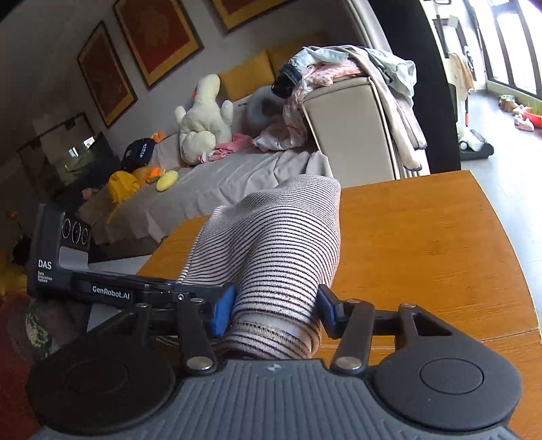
How far is the cream stuffed toy at (x=203, y=118) from where the picture was taken (cm)? Number only. Answer: 143
Where along the depth axis is the grey-covered sofa at (x=237, y=176), counting from the camera (cm)? Number only. Answer: 102
How far apart are the surface at (x=71, y=137) and the cream stuffed toy at (x=203, y=118) in real space, point to point (cm)? Number only. Answer: 213
how far between the grey-covered sofa at (x=237, y=176) and the wooden table at (x=423, y=244)
Report lengths in cm. Number only. Answer: 88
How much deeper does the surface at (x=464, y=83) sit in the image than the wooden table at (x=423, y=244) (cm)? Number only. Answer: 76
Report the depth value at the surface at (x=207, y=123). Report lengths in cm. Number only. Answer: 143
depth check: the surface at (x=308, y=319) beyond the surface at (x=201, y=145)? Answer: No.
The surface at (x=201, y=145) to the surface at (x=308, y=319), how far (cm)? Number only. Answer: 158
